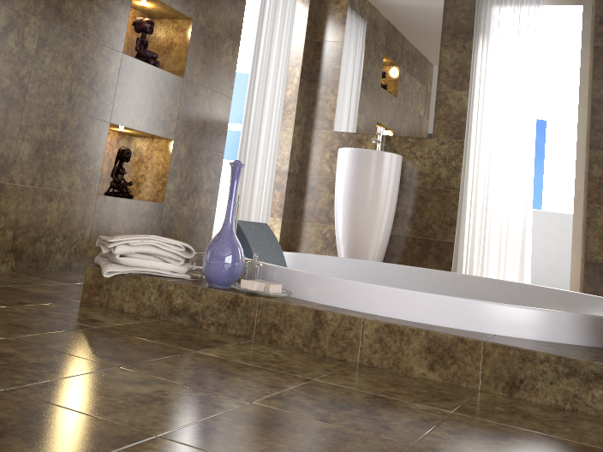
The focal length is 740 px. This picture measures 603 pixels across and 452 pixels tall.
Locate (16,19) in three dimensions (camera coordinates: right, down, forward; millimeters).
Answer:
(-1193, -846, 2957)

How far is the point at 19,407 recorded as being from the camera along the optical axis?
1.33 m

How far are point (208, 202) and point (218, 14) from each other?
1.16 m

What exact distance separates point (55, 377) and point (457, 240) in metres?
4.02

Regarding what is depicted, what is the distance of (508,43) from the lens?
5.18 metres

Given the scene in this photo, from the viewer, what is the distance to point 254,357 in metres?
2.08

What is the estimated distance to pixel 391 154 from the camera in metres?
5.17

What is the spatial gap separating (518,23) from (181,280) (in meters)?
3.67

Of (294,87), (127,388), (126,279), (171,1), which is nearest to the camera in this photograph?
(127,388)

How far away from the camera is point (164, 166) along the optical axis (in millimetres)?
4179

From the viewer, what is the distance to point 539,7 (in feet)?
16.7

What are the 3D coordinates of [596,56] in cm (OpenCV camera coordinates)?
(201, -114, 499)

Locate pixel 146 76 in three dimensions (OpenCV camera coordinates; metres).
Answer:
(-0.82, -0.78, 3.83)

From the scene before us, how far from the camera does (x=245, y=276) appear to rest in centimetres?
257

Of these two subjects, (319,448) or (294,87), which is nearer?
(319,448)

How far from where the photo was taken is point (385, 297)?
2.32 metres

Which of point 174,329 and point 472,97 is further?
point 472,97

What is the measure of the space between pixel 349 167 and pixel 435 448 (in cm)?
380

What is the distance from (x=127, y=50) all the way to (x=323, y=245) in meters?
2.28

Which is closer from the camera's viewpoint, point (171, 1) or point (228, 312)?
point (228, 312)

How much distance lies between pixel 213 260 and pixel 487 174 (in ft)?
10.7

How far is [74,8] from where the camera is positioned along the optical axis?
3.25m

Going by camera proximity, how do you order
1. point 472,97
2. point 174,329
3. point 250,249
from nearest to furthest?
point 174,329, point 250,249, point 472,97
